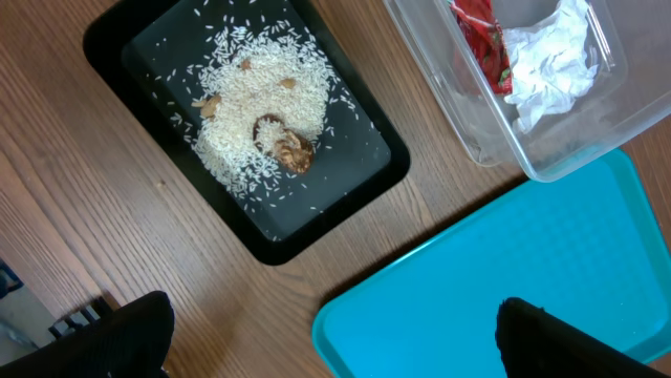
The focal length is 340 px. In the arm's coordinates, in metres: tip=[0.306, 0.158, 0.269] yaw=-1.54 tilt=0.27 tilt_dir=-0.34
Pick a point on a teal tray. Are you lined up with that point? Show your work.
Teal tray: at (560, 247)
Where the gripper would land: (310, 169)
Gap right in the image ≈ 0.298 m
Gap up in the image ≈ -0.093 m
Image right, in the arm's axes = (cos(yaw), sin(yaw)) = (cos(-1.54), sin(-1.54)) = (0.031, -1.000)
Image up, in the arm's axes = (-sin(yaw), cos(yaw)) = (1.000, 0.031)
Move = gap right × image right + gap up × image up = 0.298 × (0.031, -1.000) + (-0.093) × (1.000, 0.031) = (-0.084, -0.301) m
New position = tip + move = (0.306, 0.158) + (-0.084, -0.301) = (0.222, -0.143) m
Distance to move = √((-0.084)² + (-0.301)²) = 0.313 m
Lined up (within 0.02 m)? 0.313 ≥ 0.02, so no
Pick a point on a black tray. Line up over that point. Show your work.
Black tray: at (145, 40)
Where the gripper would land: (310, 169)
Gap right in the image ≈ -0.157 m
Gap up in the image ≈ 0.125 m
Image right, in the arm's axes = (cos(yaw), sin(yaw)) = (cos(-1.54), sin(-1.54)) = (0.031, -1.000)
Image up, in the arm's axes = (-sin(yaw), cos(yaw)) = (1.000, 0.031)
Move = gap right × image right + gap up × image up = -0.157 × (0.031, -1.000) + 0.125 × (1.000, 0.031) = (0.120, 0.161) m
New position = tip + move = (0.306, 0.158) + (0.120, 0.161) = (0.426, 0.319) m
Distance to move = √(0.120² + 0.161²) = 0.201 m
Lined up before moving (within 0.02 m)? 0.201 ≥ 0.02, so no
